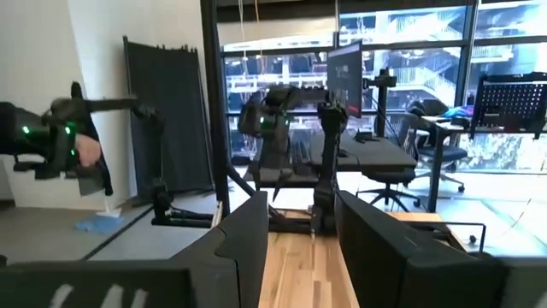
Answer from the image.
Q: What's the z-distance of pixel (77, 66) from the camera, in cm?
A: It's roughly 266.5 centimetres from the lens.
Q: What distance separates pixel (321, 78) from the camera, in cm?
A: 412.2 centimetres, roughly.
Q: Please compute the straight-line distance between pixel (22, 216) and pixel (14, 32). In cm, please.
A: Looks like 195.8 centimetres.
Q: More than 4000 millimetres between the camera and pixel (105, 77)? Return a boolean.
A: false
